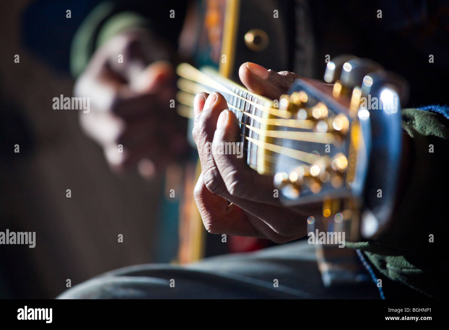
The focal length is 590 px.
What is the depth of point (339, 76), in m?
0.331
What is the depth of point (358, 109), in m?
0.302
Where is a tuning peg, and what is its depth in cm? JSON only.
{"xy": [384, 81], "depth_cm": 30.8}
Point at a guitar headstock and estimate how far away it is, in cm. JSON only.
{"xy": [341, 145], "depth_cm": 30.8}
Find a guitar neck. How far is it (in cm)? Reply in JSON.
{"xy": [233, 99], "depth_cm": 40.8}
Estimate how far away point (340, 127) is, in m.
0.307
